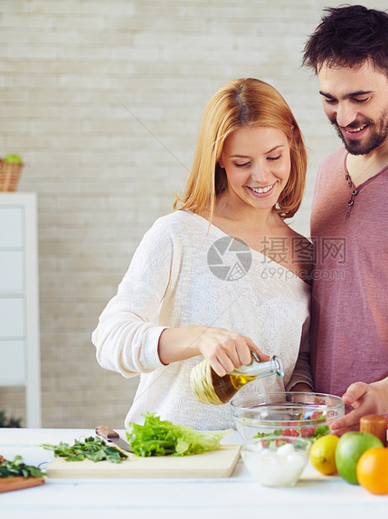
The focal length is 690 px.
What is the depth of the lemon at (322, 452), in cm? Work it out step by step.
Edge pixels: (326, 435), (326, 475)
True size ≈ 7.4 cm
Size in pixels = 475 - 435 = 40 px
Distance = focal length · true size / size in pixels = 690 · 7.4 / 40 = 127.7 cm
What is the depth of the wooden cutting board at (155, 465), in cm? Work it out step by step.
Edge pixels: (47, 475), (239, 459)
True size ≈ 36.3 cm
Size in pixels = √((239 - 47)² + (475 - 459)²) = 193 px
Distance = focal length · true size / size in pixels = 690 · 36.3 / 193 = 129.8 cm
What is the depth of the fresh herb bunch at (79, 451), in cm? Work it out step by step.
Edge pixels: (43, 447), (122, 451)
True size ≈ 15.9 cm
Size in pixels = √((122 - 43)² + (451 - 447)²) = 79 px
Distance = focal length · true size / size in pixels = 690 · 15.9 / 79 = 138.9 cm
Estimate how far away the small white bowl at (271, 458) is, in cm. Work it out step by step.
Edge pixels: (241, 456), (309, 456)
True size ≈ 12.0 cm
Size in pixels = 309 - 241 = 68 px
Distance = focal length · true size / size in pixels = 690 · 12.0 / 68 = 121.8 cm
